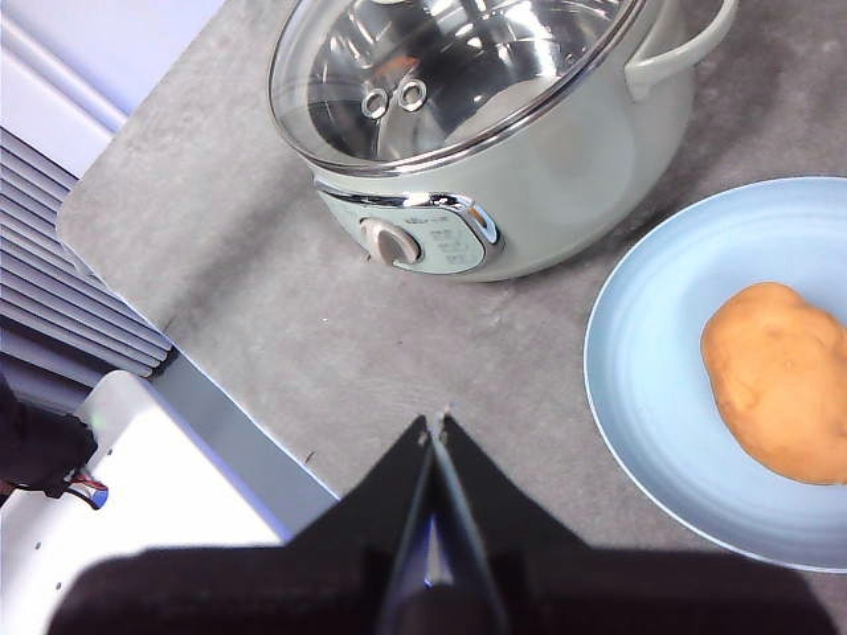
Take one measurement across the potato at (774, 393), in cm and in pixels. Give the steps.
Physical size ≈ 8.5 cm
Edge pixels: (774, 282), (774, 470)
Size in the image = 470 - 282 = 188 px
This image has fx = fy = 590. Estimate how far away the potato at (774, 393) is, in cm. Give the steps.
Distance = focal length · physical size / size in the image = 590 · 8.5 / 188 = 26.7 cm
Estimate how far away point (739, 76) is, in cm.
39.9
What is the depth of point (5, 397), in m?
0.434
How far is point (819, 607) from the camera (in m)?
0.055
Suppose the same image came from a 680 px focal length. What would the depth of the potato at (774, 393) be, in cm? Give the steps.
Distance = focal length · physical size / size in the image = 680 · 8.5 / 188 = 30.7 cm
